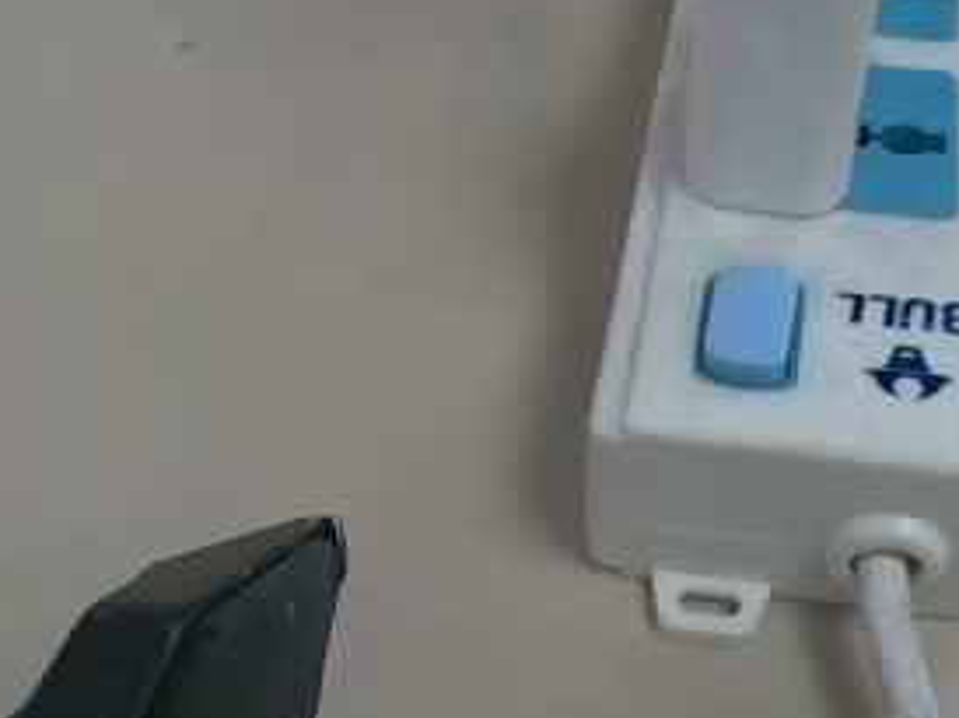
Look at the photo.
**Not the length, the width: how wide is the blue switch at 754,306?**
1.2 centimeters

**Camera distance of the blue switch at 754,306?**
17.3 centimeters

